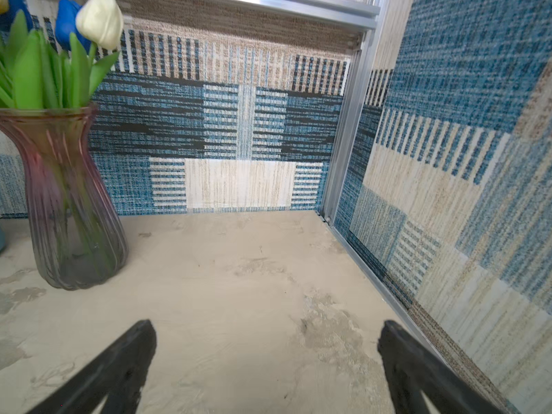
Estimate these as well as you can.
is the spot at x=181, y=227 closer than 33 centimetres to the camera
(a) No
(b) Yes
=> (a) No
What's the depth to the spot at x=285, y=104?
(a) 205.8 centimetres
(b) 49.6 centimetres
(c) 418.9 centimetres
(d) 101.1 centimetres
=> (b) 49.6 centimetres
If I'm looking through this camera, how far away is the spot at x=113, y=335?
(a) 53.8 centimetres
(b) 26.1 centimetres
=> (b) 26.1 centimetres
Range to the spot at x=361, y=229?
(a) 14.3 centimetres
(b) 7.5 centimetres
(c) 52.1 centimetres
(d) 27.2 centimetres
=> (c) 52.1 centimetres
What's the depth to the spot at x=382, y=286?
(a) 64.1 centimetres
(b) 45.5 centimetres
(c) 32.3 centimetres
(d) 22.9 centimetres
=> (b) 45.5 centimetres
